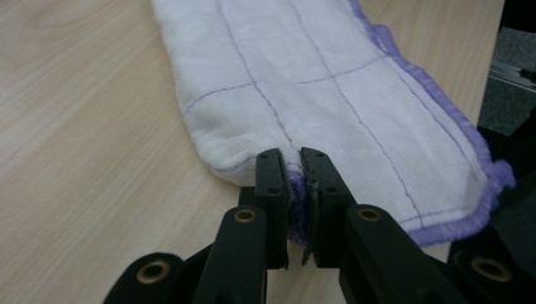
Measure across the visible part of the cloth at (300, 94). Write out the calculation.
Actual size ~ 16.9 cm
Edges: (168, 51), (488, 156)
Size in pixels = sqrt((488 - 168)**2 + (156 - 51)**2) = 337 px
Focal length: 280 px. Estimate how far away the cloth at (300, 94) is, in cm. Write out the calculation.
Depth = focal length * actual size / size in pixels = 280 * 16.9 / 337 = 14.0 cm
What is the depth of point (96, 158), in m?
0.132
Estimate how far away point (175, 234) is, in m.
0.116
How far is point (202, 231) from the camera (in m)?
0.117
